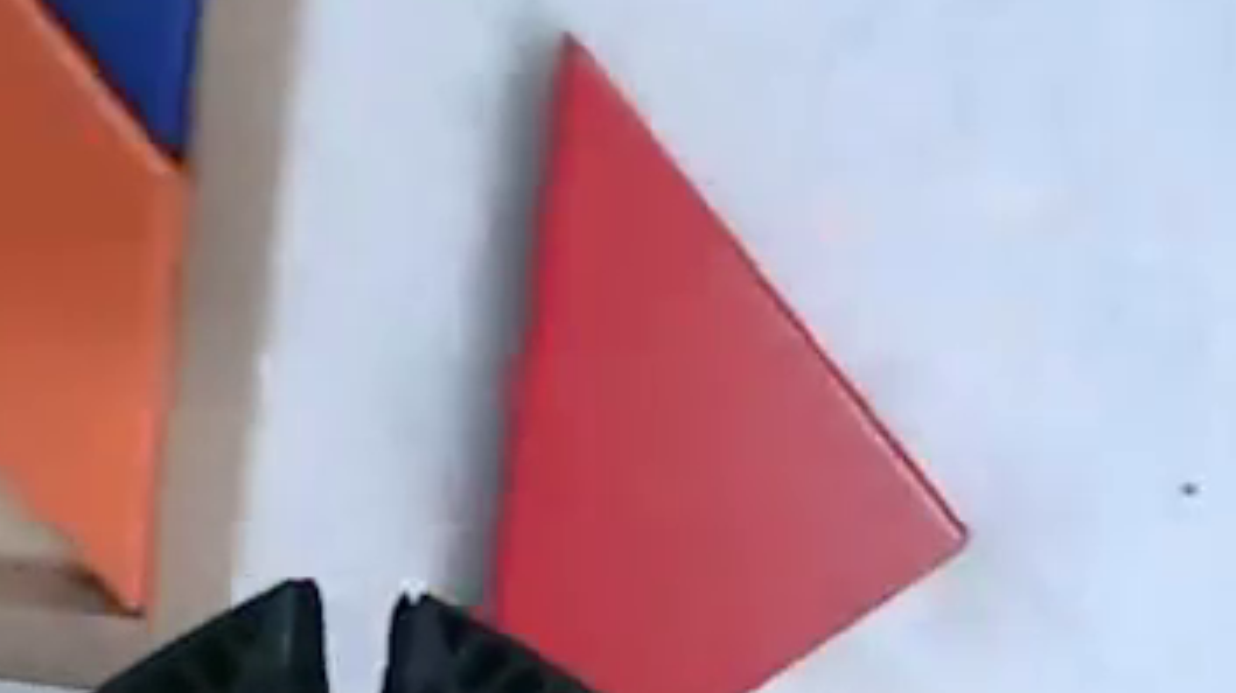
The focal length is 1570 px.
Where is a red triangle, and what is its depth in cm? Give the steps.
Location: (709, 498)
Opposite edges: (506, 499), (773, 289)
Span in pixels = sqrt((773 - 506)^2 + (499 - 289)^2) = 340 px
True span ≈ 3.4 cm
Depth = focal length * true span / span in pixels = 1570 * 3.4 / 340 = 15.7 cm
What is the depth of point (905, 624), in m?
0.178
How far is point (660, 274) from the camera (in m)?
0.156
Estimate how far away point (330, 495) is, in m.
0.174
